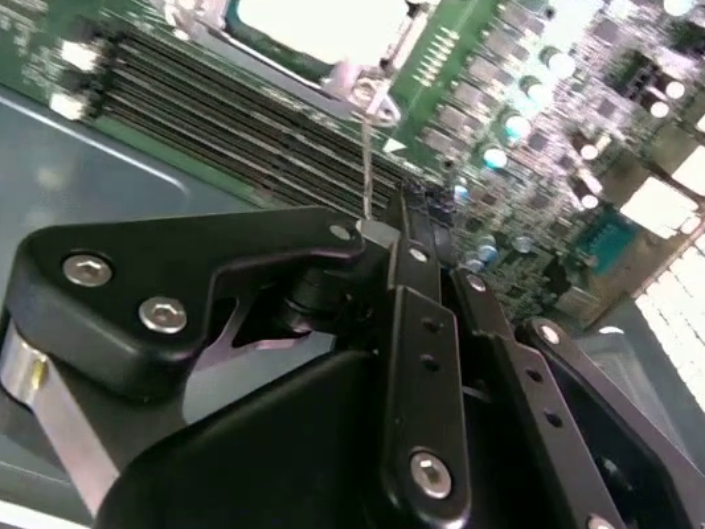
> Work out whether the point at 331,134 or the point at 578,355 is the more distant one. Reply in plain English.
The point at 331,134, it's more distant.
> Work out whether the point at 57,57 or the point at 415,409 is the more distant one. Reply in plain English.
The point at 57,57, it's more distant.
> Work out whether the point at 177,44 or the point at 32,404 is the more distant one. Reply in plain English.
The point at 177,44, it's more distant.
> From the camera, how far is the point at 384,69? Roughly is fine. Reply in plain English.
It's roughly 19 centimeters from the lens.
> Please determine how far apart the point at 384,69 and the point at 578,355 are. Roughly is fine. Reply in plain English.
13 centimeters or so.
